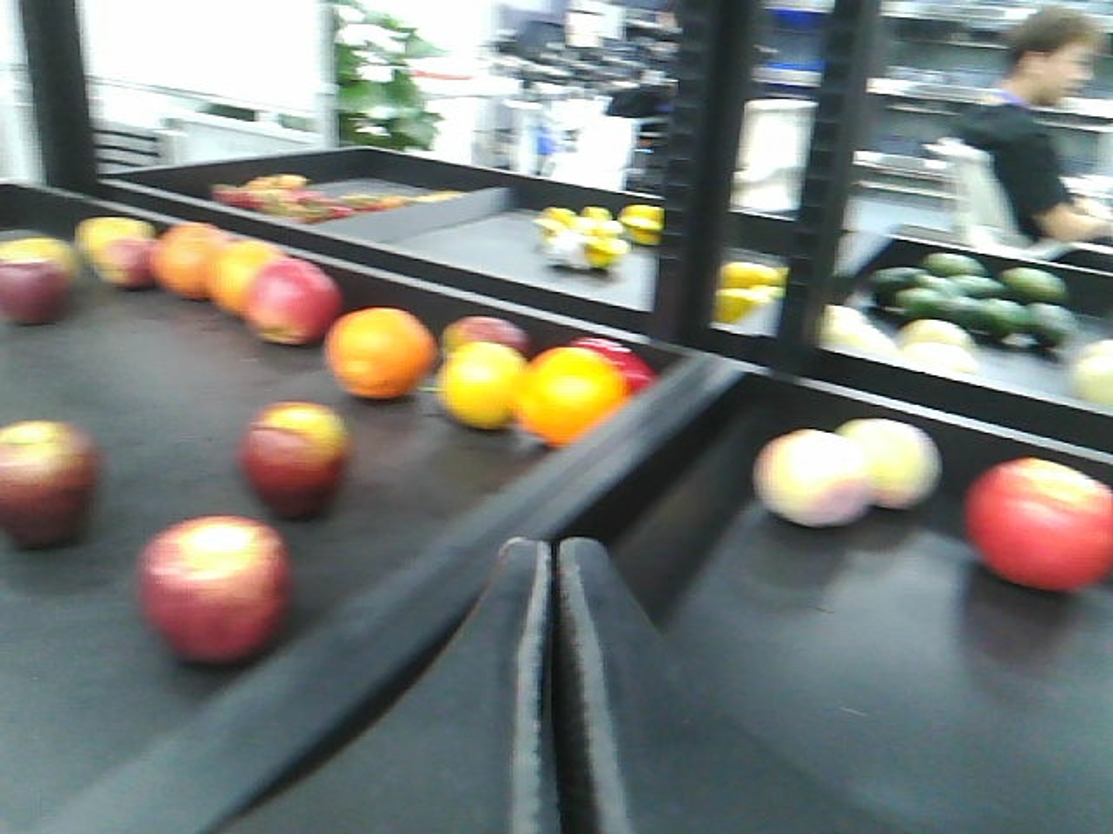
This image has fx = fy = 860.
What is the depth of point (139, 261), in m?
1.12
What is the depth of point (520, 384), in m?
0.80
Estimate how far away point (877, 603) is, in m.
0.62
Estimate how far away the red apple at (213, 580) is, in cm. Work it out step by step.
True span ≈ 8.1 cm
Edge pixels: (213, 516), (213, 662)
Span in the image = 662 − 516 = 146 px
Distance from the camera = focal length × true span ÷ span in the image = 860 × 8.1 ÷ 146 = 47.7 cm
